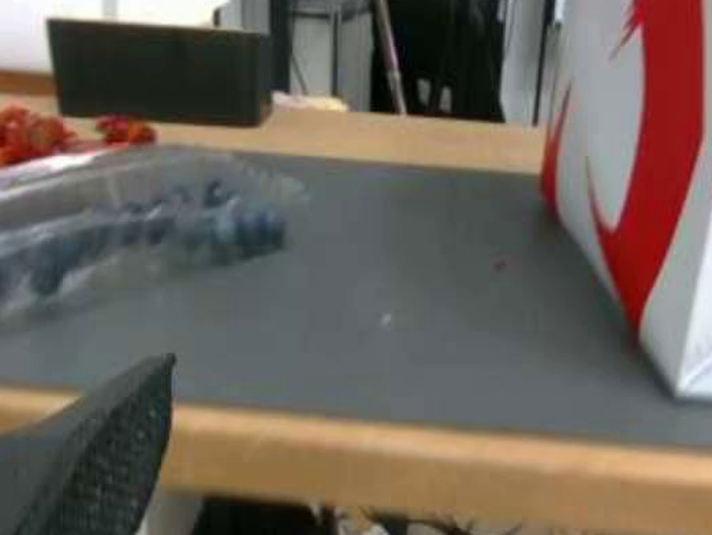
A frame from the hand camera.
the depth at the surface at (x=517, y=404)? Give it in millimetres.

I'd say 275 millimetres.

Estimate depth: the surface at (x=581, y=378). Give it in millimetres.

Close to 295 millimetres.

Find the distance between the surface at (x=476, y=88) and the surface at (x=372, y=467). Give it in millimetres.

Somewhere around 1962 millimetres.

